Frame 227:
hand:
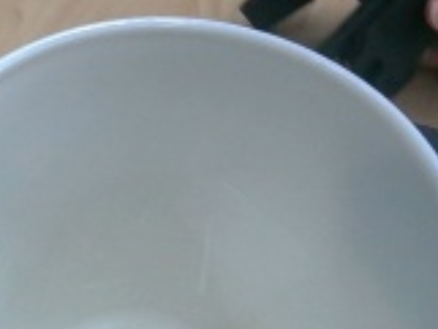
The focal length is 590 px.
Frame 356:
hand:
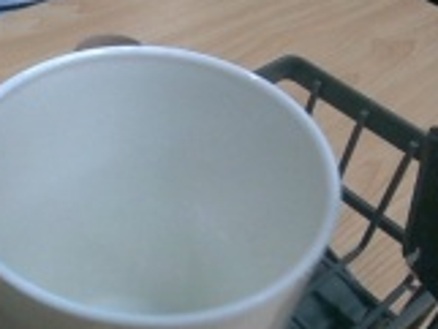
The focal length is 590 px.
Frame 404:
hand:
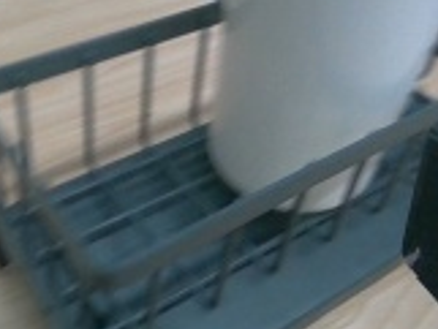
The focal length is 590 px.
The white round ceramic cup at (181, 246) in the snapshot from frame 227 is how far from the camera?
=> 11.6 cm
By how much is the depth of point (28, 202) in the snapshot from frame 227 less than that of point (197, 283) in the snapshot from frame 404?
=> 13.6 cm
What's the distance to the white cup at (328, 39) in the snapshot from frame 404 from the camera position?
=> 18.0 cm
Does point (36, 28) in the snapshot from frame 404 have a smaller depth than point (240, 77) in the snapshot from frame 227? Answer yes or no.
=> no
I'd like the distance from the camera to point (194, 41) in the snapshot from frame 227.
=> 9.1 cm
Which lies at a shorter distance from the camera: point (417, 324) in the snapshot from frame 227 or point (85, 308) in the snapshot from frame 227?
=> point (417, 324) in the snapshot from frame 227
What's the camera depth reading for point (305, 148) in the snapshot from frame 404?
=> 21.0 cm
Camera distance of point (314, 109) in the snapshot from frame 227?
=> 9.3 cm
